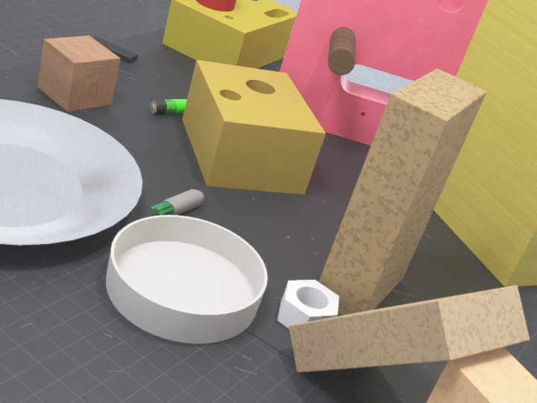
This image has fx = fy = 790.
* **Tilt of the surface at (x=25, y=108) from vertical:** 66°
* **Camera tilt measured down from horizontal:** 30°
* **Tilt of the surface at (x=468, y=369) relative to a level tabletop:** 0°
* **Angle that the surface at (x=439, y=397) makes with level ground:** 90°
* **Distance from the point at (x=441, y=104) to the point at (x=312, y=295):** 167mm
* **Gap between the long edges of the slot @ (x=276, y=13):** 19mm
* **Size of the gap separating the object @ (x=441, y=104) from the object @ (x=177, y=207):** 126mm
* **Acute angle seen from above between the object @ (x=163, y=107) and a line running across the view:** 32°
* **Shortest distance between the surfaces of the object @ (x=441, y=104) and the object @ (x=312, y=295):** 6mm
